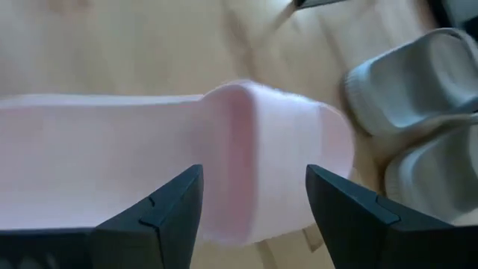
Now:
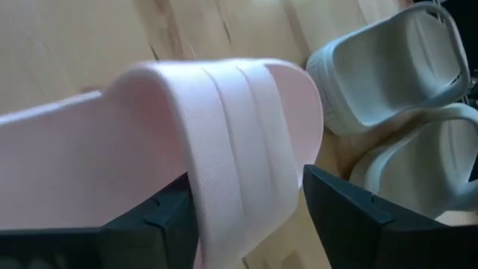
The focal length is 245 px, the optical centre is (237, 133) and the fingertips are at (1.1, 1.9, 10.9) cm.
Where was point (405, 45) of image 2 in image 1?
[430, 63]
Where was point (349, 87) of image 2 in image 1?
[383, 96]
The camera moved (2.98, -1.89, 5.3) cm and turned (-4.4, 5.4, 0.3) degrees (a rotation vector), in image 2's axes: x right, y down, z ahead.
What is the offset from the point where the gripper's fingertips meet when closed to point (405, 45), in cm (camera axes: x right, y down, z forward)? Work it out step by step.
Match in image 1: (430, 63)
Lens distortion: small
With the camera's turn undone = (430, 63) rotated by (4.4, -5.4, -0.3) degrees = (399, 47)
Shift in x = 399 - 405 = -6 px, too small to triangulate
Depth by eye ≈ 25.3 cm
Right of the camera ≈ 17.6 cm
Down from the camera ≈ -9.3 cm
Offset = (right, down, depth) - fingertips = (17.6, -9.3, 25.3) - (1.1, 1.9, 10.9) = (16.5, -11.2, 14.4) cm
Is that point where the fingertips would close? no
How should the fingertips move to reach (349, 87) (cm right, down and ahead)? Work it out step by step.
Match in image 1: (383, 96)
Lens distortion: small
With the camera's turn undone = (383, 96) rotated by (4.4, -5.4, -0.3) degrees = (355, 78)
Shift in y = 78 - 87 = -9 px, too small to triangulate
Depth by eye ≈ 19.4 cm
Right of the camera = (x - centre x) * depth / focal length = (349 - 237) * 19.4 / 245 = 8.9 cm
Down from the camera = (y - centre y) * depth / focal length = (87 - 133) * 19.4 / 245 = -3.6 cm
Offset = (right, down, depth) - fingertips = (8.9, -3.6, 19.4) - (1.1, 1.9, 10.9) = (7.8, -5.5, 8.5) cm
Is that point where the fingertips would close? no
